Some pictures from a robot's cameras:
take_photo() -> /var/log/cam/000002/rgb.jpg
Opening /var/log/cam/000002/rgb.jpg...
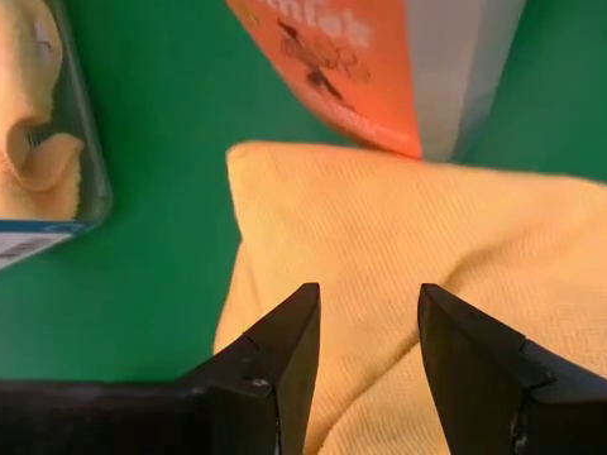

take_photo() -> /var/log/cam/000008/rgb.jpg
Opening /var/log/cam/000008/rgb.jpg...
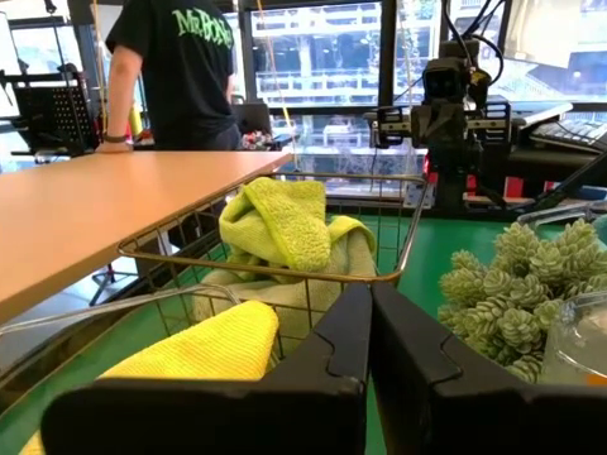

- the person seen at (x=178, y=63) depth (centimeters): 142.9
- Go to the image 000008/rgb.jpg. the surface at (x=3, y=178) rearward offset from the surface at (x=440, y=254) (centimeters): 56.8
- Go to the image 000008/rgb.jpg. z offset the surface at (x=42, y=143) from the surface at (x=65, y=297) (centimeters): 184.8
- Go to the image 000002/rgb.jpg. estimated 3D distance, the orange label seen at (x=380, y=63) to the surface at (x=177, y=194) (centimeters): 14.7
